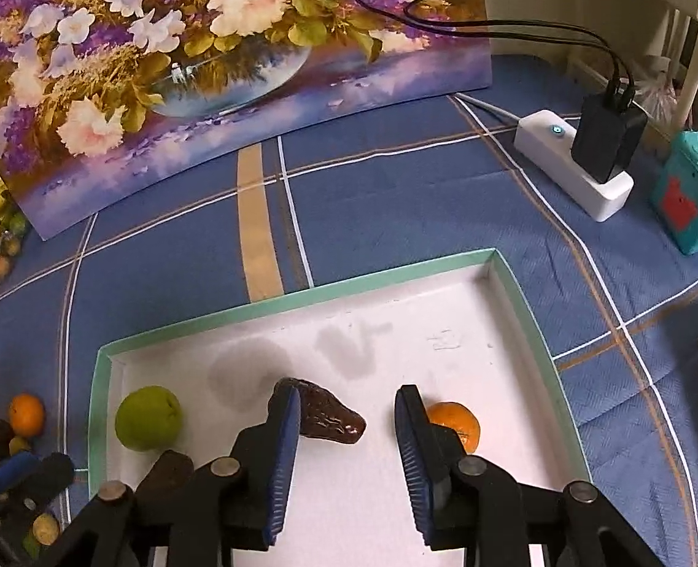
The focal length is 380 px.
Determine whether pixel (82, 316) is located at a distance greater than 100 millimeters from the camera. Yes.
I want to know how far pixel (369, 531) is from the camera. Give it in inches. I'd estimate 6.9 inches.
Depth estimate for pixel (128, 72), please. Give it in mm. About 281 millimeters from the camera.
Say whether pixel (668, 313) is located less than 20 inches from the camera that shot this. Yes.
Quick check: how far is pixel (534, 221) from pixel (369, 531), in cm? Estimated: 24.5 centimeters.
